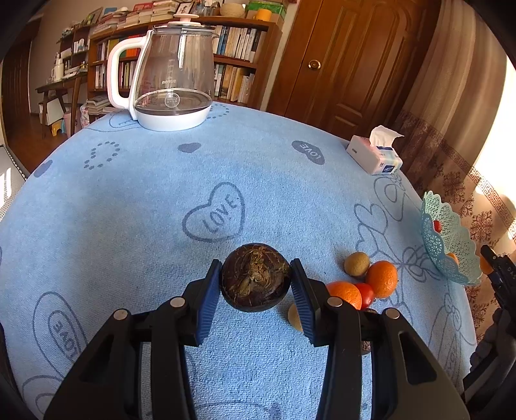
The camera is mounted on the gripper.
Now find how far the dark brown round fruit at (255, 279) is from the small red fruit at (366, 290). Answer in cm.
12 cm
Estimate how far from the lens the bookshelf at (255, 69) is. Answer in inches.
34 in
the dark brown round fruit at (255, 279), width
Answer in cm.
4 cm
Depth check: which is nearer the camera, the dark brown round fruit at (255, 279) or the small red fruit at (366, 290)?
The dark brown round fruit
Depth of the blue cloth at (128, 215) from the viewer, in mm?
163 mm
